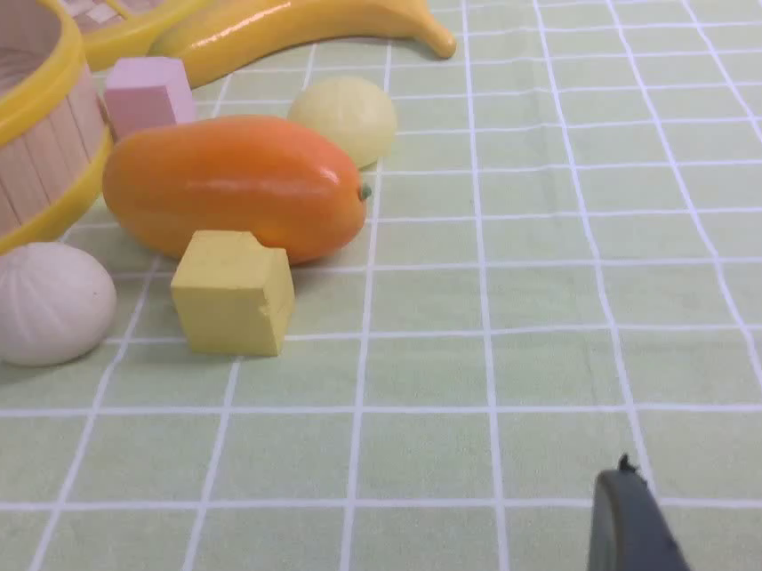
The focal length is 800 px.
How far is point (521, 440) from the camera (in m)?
0.277
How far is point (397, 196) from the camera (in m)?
0.386
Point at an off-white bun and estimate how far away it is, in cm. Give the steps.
Position in the image: (43, 302)
Edge pixels: (43, 242), (43, 365)
Apparent size = 365 - 242 = 123 px
Actual size ≈ 4.7 cm
Depth = focal length · actual size / apparent size = 800 · 4.7 / 123 = 30.6 cm
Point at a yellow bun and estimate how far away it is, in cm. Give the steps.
Position in the image: (344, 119)
Edge pixels: (309, 85), (392, 144)
Apparent size = √((392 - 309)² + (144 - 85)²) = 102 px
Actual size ≈ 5.1 cm
Depth = focal length · actual size / apparent size = 800 · 5.1 / 102 = 40.0 cm
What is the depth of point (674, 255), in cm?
34.2
